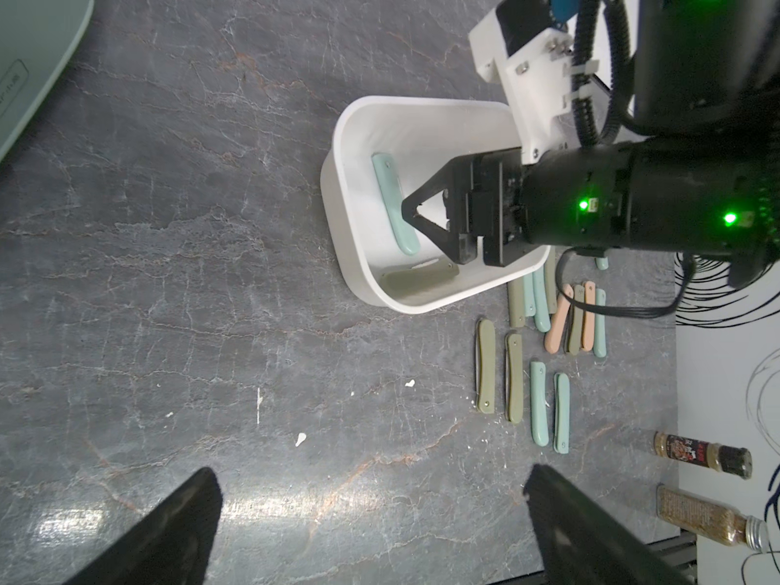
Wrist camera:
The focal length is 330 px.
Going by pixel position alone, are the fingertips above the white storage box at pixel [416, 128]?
no
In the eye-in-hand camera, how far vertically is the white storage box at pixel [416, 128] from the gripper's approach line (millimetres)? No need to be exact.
80mm up
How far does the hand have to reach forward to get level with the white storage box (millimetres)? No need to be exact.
approx. 283mm
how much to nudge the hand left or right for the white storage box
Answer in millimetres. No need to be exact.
43mm to the right
